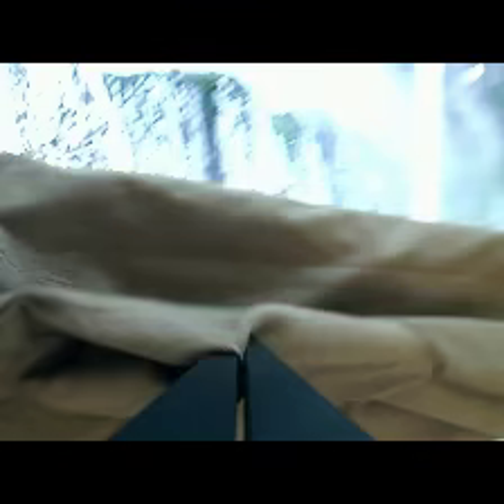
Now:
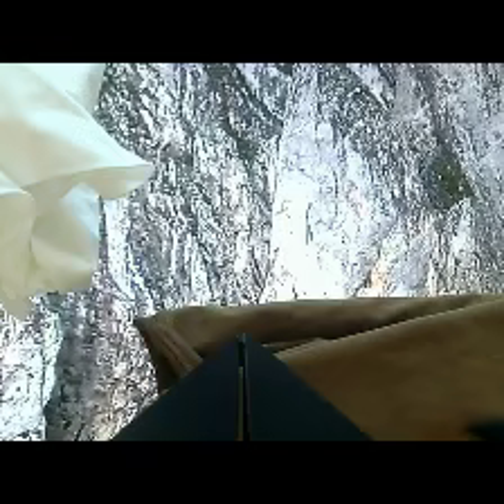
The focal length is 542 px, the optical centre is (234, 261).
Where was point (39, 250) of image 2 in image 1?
out of view
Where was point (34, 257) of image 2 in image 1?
out of view
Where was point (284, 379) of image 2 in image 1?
on the gripper
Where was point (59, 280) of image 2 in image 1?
out of view
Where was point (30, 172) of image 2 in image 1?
out of view
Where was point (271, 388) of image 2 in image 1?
on the gripper
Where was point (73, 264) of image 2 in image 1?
out of view
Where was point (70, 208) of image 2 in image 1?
out of view
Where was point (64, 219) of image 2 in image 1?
out of view
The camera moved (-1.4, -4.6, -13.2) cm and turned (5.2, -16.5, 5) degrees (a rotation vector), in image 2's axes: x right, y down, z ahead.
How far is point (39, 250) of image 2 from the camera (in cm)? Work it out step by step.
Same point in image 1: out of view, so can't triangulate
Estimated depth ≈ 33.0 cm
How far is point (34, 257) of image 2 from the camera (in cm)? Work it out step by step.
Same point in image 1: out of view, so can't triangulate
Estimated depth ≈ 33.0 cm
